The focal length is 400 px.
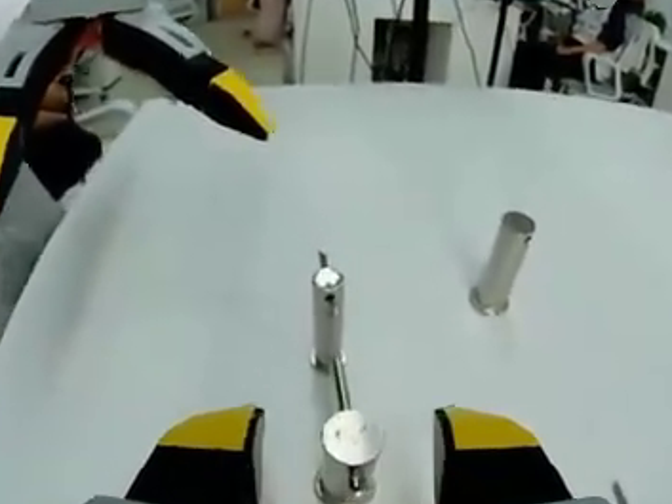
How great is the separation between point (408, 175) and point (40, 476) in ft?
1.158

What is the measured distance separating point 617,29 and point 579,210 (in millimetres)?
2163

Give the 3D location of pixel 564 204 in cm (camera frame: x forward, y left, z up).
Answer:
(32.6, -20.9, 4.1)

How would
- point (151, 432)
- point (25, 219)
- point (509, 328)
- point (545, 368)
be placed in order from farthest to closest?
point (25, 219) > point (509, 328) > point (545, 368) > point (151, 432)

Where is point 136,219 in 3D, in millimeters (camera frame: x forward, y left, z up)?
(300, 163, 25)

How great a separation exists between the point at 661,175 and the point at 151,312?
1.869 ft

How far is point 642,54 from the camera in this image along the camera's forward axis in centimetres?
222.9

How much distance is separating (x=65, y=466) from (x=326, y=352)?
0.152 m

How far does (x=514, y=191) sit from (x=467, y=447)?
0.992ft

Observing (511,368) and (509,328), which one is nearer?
(511,368)

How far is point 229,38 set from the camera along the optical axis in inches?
152.59

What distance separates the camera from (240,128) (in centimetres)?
21.8

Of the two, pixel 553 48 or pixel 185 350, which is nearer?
pixel 185 350

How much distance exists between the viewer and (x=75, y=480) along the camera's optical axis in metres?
0.144

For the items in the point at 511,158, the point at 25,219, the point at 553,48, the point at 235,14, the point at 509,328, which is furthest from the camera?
the point at 235,14

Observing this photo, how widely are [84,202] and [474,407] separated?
0.352 meters

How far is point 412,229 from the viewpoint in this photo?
0.971ft

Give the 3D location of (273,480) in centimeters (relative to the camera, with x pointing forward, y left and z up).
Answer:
(16.0, 2.8, -10.3)

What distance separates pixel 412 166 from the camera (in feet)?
1.196

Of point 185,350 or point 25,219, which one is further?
point 25,219

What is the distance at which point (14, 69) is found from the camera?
14.2 cm

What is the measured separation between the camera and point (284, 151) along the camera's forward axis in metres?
0.383

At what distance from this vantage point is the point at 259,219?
301 mm
